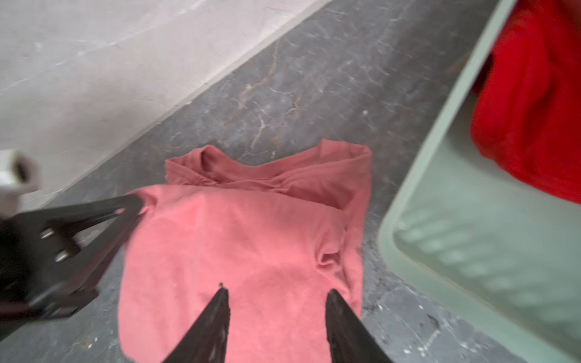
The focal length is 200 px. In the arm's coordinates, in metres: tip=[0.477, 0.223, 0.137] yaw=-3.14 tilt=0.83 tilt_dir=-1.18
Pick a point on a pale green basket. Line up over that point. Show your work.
Pale green basket: pixel (479, 238)
Going straight down, the gripper lands at: (318, 272)
Gap right in the image ~ 0.127 m
Gap up in the image ~ 0.026 m
Image right, in the arm's axes = (cos(yaw), sin(yaw)) = (cos(-3.14), sin(-3.14)) = (-1.000, -0.002)
Image up, in the arm's axes = (-sin(yaw), cos(yaw)) = (0.002, -1.000)
Move = gap right * image right + gap up * image up = 0.127 * (-1.000, -0.002) + 0.026 * (0.002, -1.000) = (-0.127, -0.026) m
New position = tip + move = (0.477, 0.223) + (-0.127, -0.026) = (0.350, 0.197) m
Length of the move = sqrt((-0.127)**2 + (-0.026)**2) = 0.130 m
Already lined up (within 0.02 m)? 0.130 >= 0.02, so no
